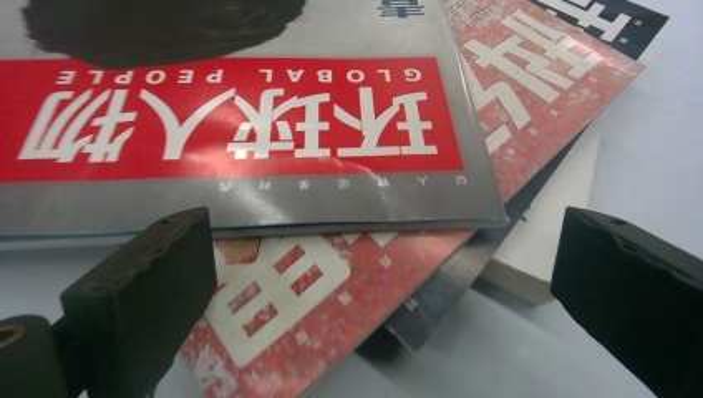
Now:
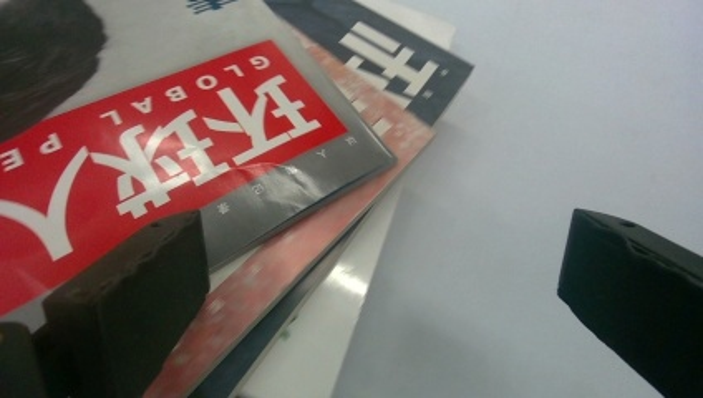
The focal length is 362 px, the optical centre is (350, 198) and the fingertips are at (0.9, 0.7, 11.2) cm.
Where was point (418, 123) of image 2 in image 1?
[624, 56]
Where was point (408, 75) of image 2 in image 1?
[602, 25]
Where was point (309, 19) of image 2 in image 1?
out of view
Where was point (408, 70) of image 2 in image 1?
[602, 21]
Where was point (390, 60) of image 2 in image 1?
[583, 13]
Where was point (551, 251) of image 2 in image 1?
out of view
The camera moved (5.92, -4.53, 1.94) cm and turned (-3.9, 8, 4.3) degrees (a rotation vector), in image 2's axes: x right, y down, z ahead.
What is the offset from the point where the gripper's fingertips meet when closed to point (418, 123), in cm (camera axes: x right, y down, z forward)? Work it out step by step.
In image 1: (624, 56)
Lens distortion: small
With the camera's turn undone = (624, 56) rotated by (3.9, -8, -4.3) degrees = (547, 23)
Disparity in x = 547 - 418 = 129 px
Pixels from centre = 547 - 350 = 197 px
Depth = (focal length * move right - pixels from centre * move ahead) / disparity = (362 * 5.92 - 197 * 1.94) / 129 = (2143.04 - 382.18) / 129 = 1760.86 / 129 = 13.7 cm
Right of the camera = (x - centre x) * depth / focal length = (418 - 350) * 13.7 / 362 = 2.6 cm
Down from the camera = (y - centre y) * depth / focal length = (123 - 198) * 13.7 / 362 = -2.8 cm
Offset = (right, down, depth) - fingertips = (2.6, -2.8, 13.7) - (0.9, 0.7, 11.2) = (1.7, -3.5, 2.5) cm
Between the fingers? no
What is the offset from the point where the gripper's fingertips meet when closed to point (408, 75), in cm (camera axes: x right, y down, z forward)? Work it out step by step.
In image 1: (602, 25)
Lens distortion: small
With the camera's turn undone = (602, 25) rotated by (3.9, -8, -4.3) degrees = (527, -7)
Disparity in x = 527 - 408 = 119 px
Pixels from centre = 527 - 350 = 177 px
Depth = (focal length * move right - pixels from centre * move ahead) / disparity = (362 * 5.92 - 177 * 1.94) / 119 = (2143.04 - 343.38) / 119 = 1799.66 / 119 = 15.1 cm
Right of the camera = (x - centre x) * depth / focal length = (408 - 350) * 15.1 / 362 = 2.4 cm
Down from the camera = (y - centre y) * depth / focal length = (75 - 198) * 15.1 / 362 = -5.1 cm
Offset = (right, down, depth) - fingertips = (2.4, -5.1, 15.1) - (0.9, 0.7, 11.2) = (1.5, -5.8, 3.9) cm
Between the fingers? no
